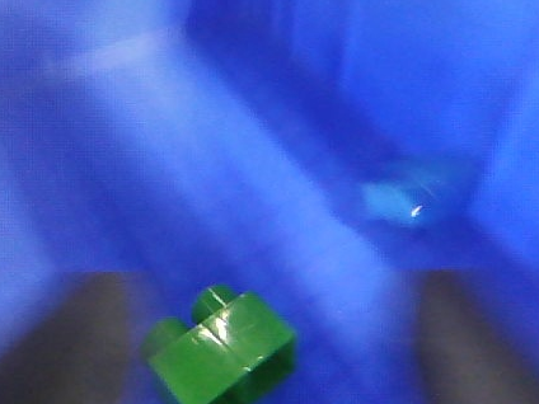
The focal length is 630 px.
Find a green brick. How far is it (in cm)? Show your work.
Location: (221, 357)
Edge pixels: (165, 396), (273, 310)
Span in pixels = sqrt((273 - 165)^2 + (396 - 310)^2) = 138 px
Real span ≈ 6.0 cm
Depth = focal length * real span / span in pixels = 630 * 6.0 / 138 = 27.4 cm
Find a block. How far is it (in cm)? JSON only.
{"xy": [412, 200], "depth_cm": 36.5}
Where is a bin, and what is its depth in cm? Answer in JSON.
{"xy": [533, 98], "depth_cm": 30.8}
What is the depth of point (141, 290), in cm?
34.1
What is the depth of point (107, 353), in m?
0.099
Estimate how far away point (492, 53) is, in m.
0.319
